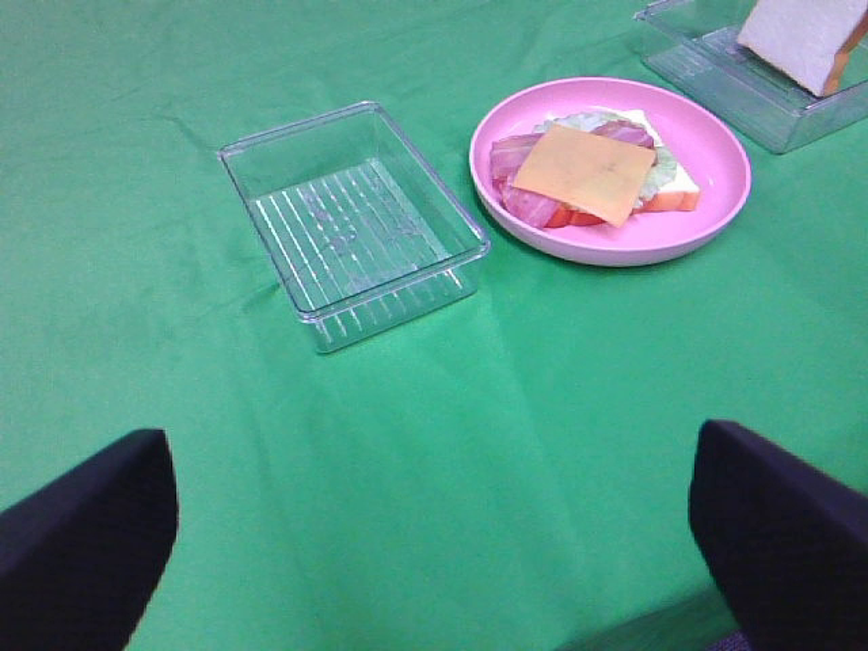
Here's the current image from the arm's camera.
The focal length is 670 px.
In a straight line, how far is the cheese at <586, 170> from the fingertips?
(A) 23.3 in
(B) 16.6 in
(B) 16.6 in
